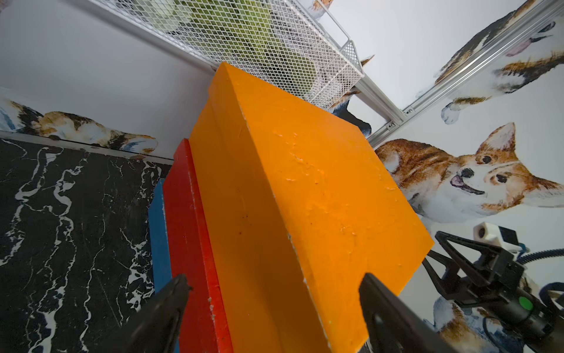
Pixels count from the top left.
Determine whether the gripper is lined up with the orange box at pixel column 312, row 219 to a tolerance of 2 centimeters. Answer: no
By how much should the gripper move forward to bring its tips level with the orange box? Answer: 6.0 centimeters
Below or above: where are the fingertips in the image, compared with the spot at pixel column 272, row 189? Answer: below
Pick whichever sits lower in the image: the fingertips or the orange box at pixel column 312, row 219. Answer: the fingertips
